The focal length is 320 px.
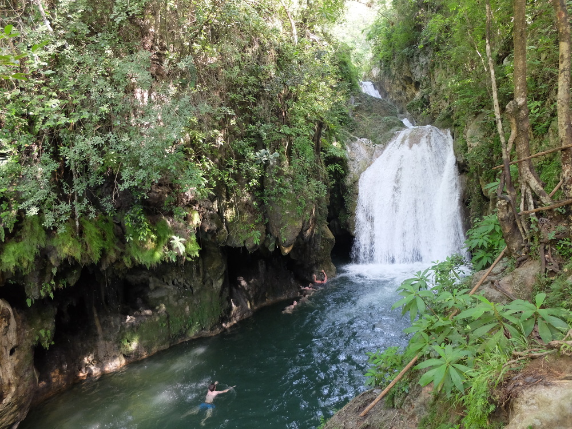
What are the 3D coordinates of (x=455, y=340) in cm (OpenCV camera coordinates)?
(150, 111, 282)

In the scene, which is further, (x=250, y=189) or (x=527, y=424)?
(x=250, y=189)

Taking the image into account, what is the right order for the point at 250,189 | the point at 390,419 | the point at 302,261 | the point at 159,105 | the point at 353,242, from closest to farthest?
1. the point at 390,419
2. the point at 159,105
3. the point at 250,189
4. the point at 302,261
5. the point at 353,242

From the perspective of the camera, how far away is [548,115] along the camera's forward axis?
5.14 meters

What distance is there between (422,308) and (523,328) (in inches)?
29.1

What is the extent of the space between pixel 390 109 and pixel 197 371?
18438mm

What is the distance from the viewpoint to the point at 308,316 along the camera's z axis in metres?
9.30

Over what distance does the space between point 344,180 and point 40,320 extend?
1173cm

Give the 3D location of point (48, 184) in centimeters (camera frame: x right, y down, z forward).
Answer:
(-429, -54, 574)

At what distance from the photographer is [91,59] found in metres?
5.85

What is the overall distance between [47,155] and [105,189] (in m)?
1.25

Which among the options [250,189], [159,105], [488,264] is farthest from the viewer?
[250,189]

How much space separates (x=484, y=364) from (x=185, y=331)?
739cm

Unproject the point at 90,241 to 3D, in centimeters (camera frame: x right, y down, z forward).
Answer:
(-391, 54, 637)

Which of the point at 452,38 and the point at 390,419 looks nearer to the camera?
the point at 390,419

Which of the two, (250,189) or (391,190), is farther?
(391,190)

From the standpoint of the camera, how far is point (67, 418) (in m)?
5.90

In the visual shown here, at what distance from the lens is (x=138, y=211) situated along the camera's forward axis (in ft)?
22.2

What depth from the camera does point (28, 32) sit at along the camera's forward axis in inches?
207

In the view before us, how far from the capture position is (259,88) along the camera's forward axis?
28.2 feet

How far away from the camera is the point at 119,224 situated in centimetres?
704

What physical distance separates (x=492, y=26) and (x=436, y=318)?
7264mm

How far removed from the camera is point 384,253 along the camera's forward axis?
13.2 metres
